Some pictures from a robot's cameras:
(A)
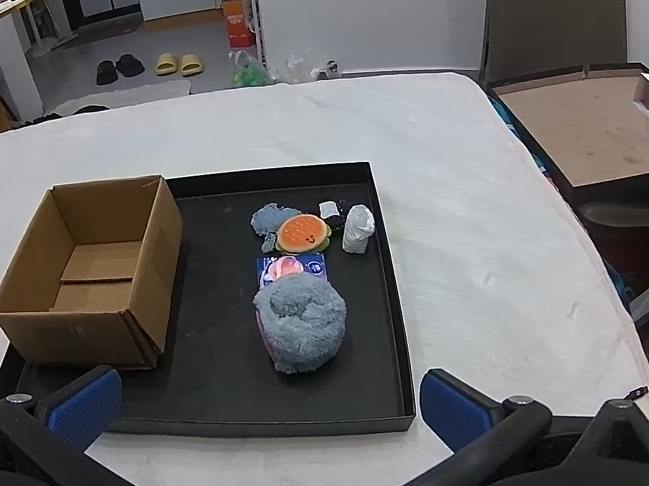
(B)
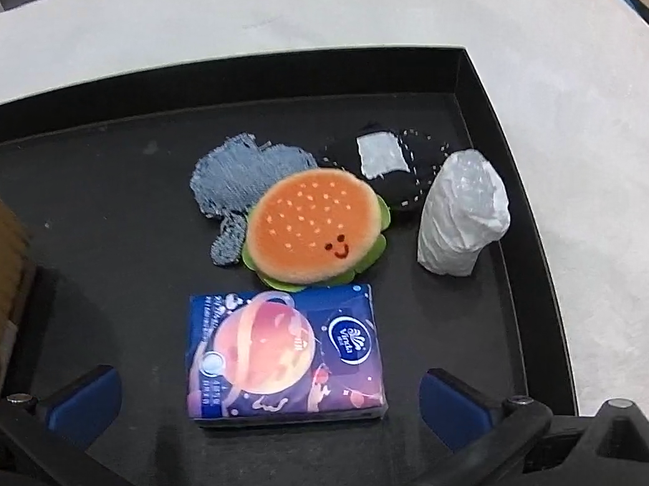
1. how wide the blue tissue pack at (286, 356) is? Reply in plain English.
My estimate is 4.1 cm.
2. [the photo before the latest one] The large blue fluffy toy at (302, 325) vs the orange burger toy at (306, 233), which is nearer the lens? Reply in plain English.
The large blue fluffy toy sits closer.
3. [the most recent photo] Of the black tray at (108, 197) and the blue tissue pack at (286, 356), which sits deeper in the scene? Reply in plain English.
The black tray.
